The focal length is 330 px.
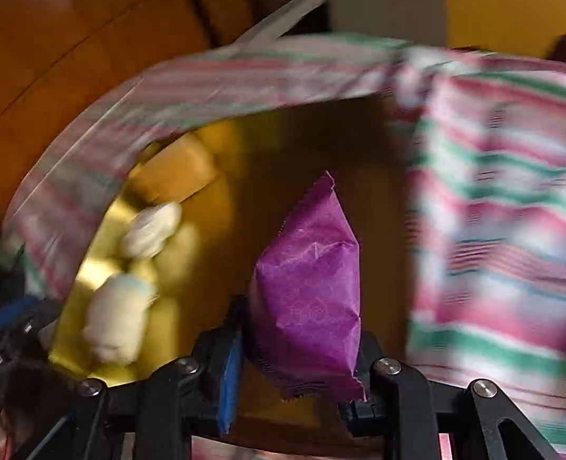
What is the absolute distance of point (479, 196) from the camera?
0.223 meters

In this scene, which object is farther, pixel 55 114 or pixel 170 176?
pixel 55 114

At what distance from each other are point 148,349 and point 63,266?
0.208m

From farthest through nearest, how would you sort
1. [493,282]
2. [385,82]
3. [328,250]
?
[385,82] → [493,282] → [328,250]

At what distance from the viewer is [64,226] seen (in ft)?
1.314

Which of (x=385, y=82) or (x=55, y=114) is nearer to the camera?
(x=385, y=82)

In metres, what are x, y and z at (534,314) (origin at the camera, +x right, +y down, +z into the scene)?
(0.172, 0.061, 0.168)

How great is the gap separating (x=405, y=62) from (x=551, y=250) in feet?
1.047

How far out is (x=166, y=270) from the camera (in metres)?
0.295

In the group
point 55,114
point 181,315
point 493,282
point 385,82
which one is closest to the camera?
point 493,282

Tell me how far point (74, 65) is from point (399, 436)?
3.295 ft

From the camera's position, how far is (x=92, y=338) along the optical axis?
215 mm

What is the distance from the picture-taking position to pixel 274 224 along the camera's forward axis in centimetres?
28.5

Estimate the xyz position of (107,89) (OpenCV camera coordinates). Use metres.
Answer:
(-0.512, -0.403, 0.779)

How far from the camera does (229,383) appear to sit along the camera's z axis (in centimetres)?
8.0

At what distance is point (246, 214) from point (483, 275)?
0.696ft

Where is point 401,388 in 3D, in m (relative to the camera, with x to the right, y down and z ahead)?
(0.030, 0.040, 0.071)

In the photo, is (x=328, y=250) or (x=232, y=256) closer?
(x=328, y=250)

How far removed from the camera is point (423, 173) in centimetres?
25.6

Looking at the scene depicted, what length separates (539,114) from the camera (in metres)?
0.250

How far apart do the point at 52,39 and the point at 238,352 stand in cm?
97.8

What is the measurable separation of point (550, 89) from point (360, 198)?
0.968ft

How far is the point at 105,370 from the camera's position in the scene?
0.752 feet
